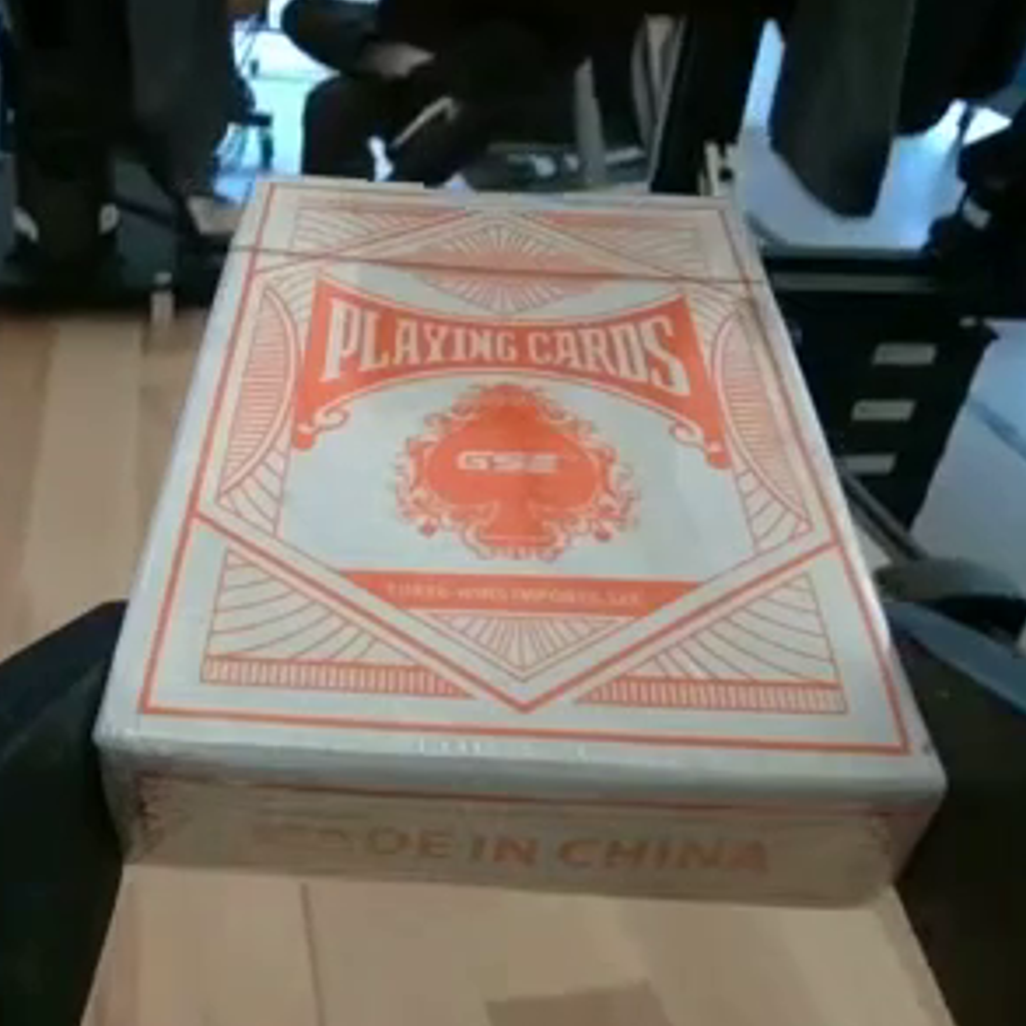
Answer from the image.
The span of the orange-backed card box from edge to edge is 6 centimeters.
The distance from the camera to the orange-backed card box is 9 centimeters.
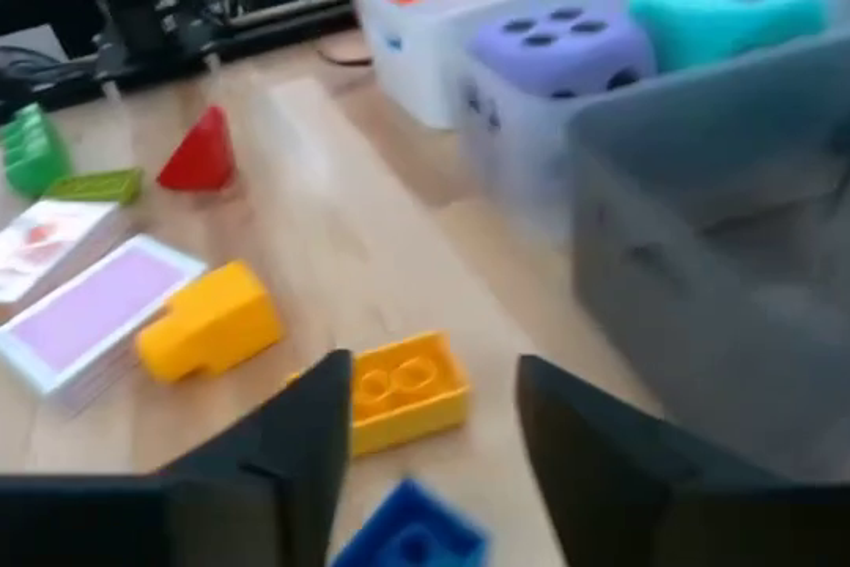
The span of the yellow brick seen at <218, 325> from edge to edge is 4 centimeters.
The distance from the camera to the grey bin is 24 centimeters.
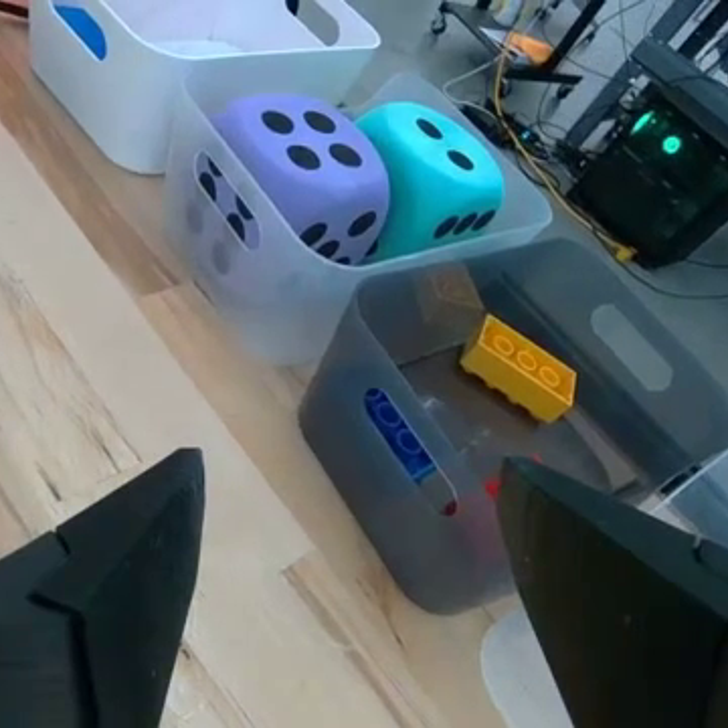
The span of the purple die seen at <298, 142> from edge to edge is 9 centimeters.
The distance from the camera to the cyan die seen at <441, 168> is 35 centimeters.
